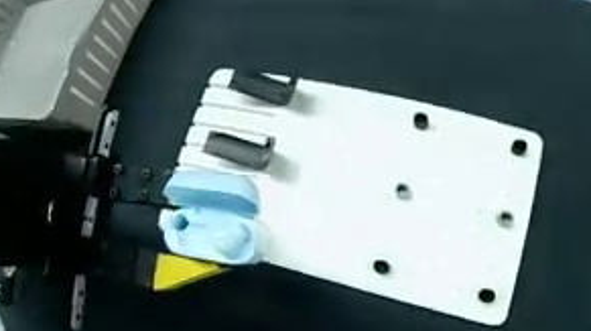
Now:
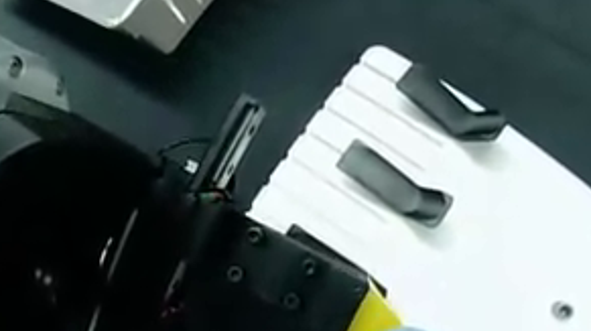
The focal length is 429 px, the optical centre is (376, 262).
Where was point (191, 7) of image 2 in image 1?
[96, 93]
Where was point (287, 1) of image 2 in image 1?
[156, 66]
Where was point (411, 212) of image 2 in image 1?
[263, 163]
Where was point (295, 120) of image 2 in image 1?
[177, 139]
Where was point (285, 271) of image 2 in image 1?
[136, 179]
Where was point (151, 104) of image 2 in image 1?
hidden
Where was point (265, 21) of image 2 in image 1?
[145, 85]
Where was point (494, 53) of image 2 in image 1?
[300, 40]
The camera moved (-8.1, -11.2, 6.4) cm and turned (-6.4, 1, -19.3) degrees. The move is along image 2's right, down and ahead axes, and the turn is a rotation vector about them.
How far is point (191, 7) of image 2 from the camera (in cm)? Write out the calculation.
In image 1: (96, 93)
Lens distortion: too large to triangulate
Depth by eye ≈ 26.2 cm
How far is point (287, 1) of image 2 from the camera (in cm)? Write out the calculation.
In image 1: (156, 66)
Lens distortion: too large to triangulate
Depth by eye ≈ 27.6 cm
